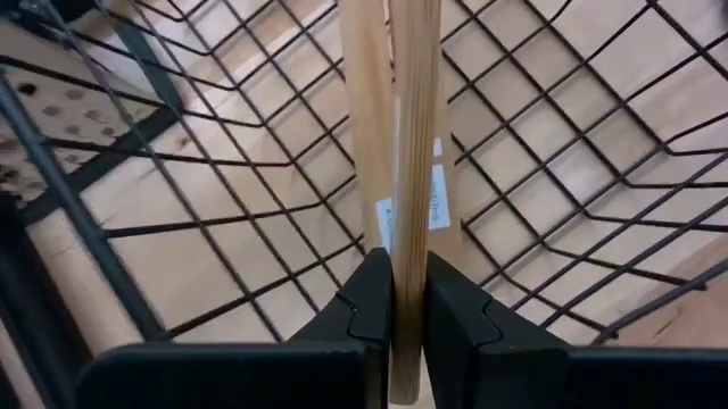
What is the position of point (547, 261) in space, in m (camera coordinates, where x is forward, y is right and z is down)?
(0.194, 0.096, 0.029)

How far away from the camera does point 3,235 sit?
227 millimetres

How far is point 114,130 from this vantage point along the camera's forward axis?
0.696 feet

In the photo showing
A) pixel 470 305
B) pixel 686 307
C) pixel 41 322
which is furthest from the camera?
pixel 41 322

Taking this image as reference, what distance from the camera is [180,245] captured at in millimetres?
219

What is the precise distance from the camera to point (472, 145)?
20.0 centimetres

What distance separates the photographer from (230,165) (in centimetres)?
19.7

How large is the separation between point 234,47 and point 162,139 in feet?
0.23

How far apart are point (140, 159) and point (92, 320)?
0.343 feet

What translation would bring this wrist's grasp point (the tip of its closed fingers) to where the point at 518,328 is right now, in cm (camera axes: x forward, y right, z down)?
(-4.8, 1.5, 0.1)

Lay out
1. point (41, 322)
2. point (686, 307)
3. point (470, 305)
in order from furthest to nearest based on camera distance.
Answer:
point (41, 322) → point (686, 307) → point (470, 305)

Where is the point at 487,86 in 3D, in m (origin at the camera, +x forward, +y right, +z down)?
(0.200, 0.066, -0.066)

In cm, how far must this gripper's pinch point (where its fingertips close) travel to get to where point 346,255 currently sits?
9.8

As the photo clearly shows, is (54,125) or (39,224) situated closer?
(54,125)

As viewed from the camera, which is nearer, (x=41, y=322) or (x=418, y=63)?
(x=418, y=63)

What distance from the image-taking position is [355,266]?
0.20m

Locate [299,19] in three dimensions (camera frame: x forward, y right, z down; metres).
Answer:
(0.216, -0.040, -0.111)

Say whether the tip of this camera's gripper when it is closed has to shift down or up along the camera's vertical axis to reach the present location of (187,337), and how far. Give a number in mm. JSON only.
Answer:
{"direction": "down", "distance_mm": 58}

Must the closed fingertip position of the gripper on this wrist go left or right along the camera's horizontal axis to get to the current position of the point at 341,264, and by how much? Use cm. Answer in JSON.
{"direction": "left", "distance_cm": 2.4}

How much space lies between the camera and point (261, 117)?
0.702 ft

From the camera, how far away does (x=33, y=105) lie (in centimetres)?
16.7

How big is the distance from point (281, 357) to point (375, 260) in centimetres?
6.1

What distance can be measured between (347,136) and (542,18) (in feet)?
0.41

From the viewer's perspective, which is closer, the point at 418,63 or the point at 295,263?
the point at 418,63

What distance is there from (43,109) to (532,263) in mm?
253

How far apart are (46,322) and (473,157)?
27.4 centimetres

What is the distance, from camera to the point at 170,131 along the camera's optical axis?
0.22 m
